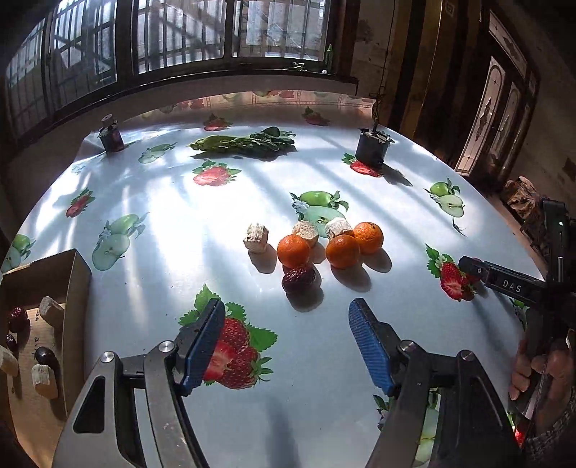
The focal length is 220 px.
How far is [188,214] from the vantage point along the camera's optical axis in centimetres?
25.0

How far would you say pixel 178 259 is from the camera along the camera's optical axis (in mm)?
205

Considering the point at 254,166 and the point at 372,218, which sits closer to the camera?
the point at 372,218

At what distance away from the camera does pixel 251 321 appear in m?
0.171

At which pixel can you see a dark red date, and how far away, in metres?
[298, 280], 0.182 metres

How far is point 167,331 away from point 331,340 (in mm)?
135

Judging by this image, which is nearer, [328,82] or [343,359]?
[343,359]

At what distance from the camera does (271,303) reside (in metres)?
0.184

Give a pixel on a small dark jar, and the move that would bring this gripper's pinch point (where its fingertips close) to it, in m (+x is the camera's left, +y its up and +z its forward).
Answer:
(111,137), offset (0.446, 0.301, 0.250)

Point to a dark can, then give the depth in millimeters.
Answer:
(372, 148), 359 millimeters

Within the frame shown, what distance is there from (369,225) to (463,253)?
0.563 feet

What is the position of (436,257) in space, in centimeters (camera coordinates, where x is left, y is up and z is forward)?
(-19.0, -1.9, 23.5)

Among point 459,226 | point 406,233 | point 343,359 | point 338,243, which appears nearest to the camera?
point 343,359

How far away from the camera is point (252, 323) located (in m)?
0.170

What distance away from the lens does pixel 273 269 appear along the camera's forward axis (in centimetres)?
20.8

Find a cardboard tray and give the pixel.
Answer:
(78, 288)

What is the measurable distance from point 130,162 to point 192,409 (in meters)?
0.450

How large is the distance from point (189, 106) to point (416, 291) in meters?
0.635

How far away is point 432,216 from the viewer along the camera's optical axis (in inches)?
11.53

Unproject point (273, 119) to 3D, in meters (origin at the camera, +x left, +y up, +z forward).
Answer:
(0.036, 0.324, 0.518)

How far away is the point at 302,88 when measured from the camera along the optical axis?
1.025 metres
